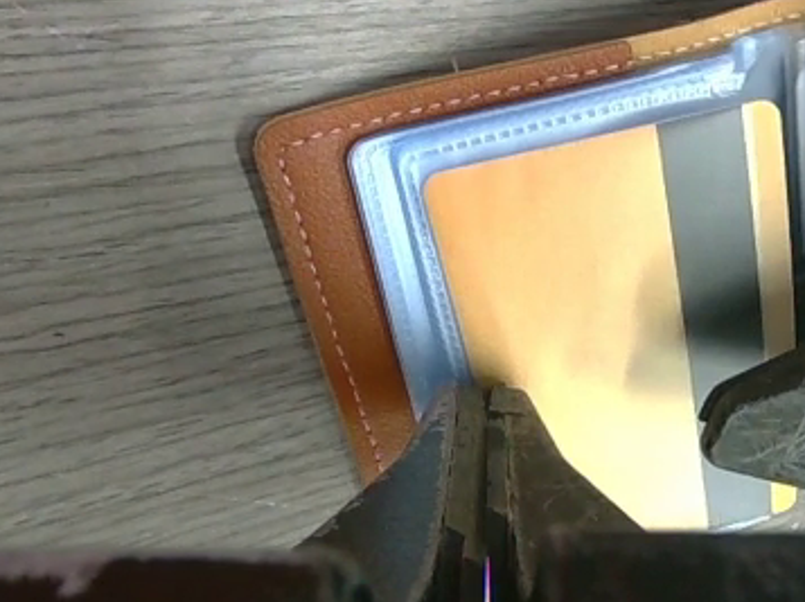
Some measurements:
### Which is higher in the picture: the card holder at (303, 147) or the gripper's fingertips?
the card holder at (303, 147)

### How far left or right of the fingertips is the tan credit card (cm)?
right by 2.2 cm

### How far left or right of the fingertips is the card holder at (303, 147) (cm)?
left by 2.5 cm

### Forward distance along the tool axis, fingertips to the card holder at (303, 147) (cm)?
about 1.7 cm

